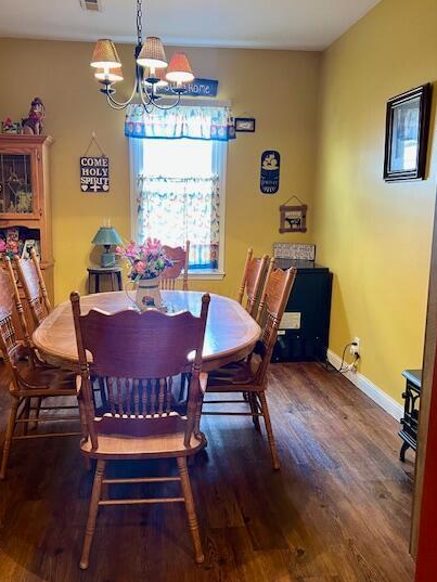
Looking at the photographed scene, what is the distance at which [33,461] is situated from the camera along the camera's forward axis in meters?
2.53

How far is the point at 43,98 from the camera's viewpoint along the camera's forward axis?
13.8ft

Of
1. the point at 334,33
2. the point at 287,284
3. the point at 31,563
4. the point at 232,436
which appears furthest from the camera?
the point at 334,33

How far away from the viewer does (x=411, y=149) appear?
2.96m

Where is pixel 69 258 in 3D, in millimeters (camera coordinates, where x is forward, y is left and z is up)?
(4418, 1356, 296)

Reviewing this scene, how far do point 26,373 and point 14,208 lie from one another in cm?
200

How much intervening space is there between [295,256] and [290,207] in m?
0.46

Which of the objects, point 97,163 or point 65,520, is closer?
point 65,520

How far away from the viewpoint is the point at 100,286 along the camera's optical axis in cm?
444

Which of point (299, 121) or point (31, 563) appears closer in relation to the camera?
point (31, 563)

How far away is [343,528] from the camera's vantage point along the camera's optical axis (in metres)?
2.08

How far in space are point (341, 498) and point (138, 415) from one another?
110 centimetres

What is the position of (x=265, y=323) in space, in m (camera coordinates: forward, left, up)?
(2.75, -0.26, -0.18)

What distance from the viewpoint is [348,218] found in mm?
3891

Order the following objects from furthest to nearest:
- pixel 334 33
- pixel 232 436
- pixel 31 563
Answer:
1. pixel 334 33
2. pixel 232 436
3. pixel 31 563

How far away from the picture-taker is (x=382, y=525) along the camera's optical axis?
2100mm

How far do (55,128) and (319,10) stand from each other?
2.34 m

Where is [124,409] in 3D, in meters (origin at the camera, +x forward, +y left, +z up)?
(1.86, 0.36, -0.45)

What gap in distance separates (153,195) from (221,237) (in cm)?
74

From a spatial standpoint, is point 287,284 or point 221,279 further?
point 221,279

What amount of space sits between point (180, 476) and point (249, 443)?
96 centimetres

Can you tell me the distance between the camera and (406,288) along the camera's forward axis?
305 cm

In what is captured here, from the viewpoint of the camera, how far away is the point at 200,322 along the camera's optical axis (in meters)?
1.66
